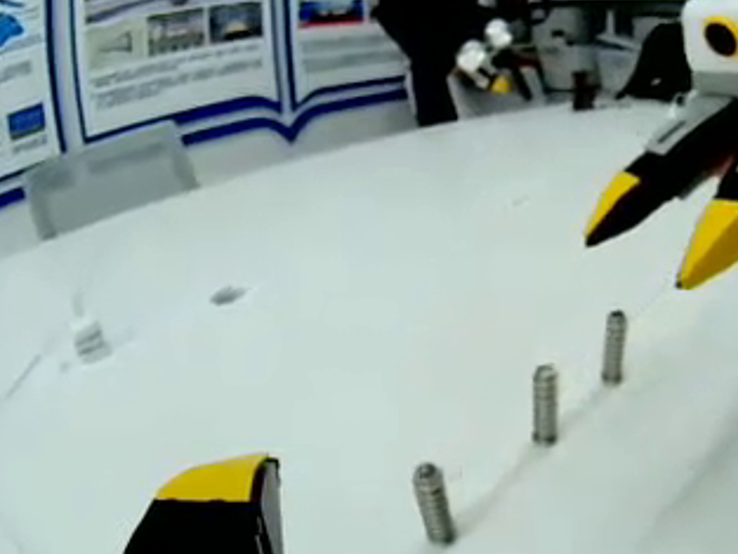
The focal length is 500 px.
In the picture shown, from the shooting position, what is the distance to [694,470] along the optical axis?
238 mm

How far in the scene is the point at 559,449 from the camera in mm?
287

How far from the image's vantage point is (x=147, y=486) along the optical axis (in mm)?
310

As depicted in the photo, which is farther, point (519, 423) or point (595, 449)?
point (519, 423)

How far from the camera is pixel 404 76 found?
2.58 meters

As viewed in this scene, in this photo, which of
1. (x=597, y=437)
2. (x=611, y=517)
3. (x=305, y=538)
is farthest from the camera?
(x=597, y=437)

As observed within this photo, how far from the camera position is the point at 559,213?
647 millimetres

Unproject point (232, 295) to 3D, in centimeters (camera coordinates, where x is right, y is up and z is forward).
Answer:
(-15.9, -2.3, 56.2)

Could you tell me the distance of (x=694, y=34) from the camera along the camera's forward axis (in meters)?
0.21

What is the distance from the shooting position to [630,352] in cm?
35.4

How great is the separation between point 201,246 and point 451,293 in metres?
0.41

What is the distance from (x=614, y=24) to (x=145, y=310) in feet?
11.70

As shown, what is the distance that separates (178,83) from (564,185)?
1812mm

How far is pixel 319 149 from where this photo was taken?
2.47m

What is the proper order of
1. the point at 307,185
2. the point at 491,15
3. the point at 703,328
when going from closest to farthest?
the point at 703,328
the point at 307,185
the point at 491,15

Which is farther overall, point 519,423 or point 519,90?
point 519,90

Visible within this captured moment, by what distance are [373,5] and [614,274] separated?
233.4 centimetres

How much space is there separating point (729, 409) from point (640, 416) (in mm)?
66

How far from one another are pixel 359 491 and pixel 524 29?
292.9cm

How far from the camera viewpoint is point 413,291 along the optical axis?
0.51 metres

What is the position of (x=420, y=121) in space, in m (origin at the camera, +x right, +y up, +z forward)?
(0.168, 0.539, 1.679)

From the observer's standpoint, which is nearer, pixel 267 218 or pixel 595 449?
pixel 595 449

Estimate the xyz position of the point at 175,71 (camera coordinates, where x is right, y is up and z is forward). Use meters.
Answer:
(-0.890, 0.831, 1.936)
